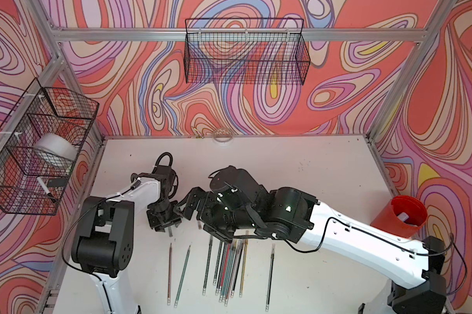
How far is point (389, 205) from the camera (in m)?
0.859
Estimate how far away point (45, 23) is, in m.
0.858
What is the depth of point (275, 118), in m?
1.203
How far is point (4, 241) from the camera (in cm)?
73.6
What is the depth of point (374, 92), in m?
1.106
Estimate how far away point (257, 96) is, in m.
1.126
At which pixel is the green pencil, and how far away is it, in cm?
(177, 296), 82.2 cm
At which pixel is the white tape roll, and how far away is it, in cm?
(57, 144), 75.2 cm
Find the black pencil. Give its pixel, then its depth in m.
(269, 296), 0.822 m
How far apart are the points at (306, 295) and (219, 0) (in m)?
0.915
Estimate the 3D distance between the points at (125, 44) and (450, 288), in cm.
127.1
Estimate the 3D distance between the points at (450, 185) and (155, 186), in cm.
84.5
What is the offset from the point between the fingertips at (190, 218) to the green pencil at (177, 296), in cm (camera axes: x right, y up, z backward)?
-5.7, -25.6, -16.9
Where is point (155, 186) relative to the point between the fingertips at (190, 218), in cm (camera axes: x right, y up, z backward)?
-8.9, 7.0, -4.5
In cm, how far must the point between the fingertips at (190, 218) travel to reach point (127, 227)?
16.4
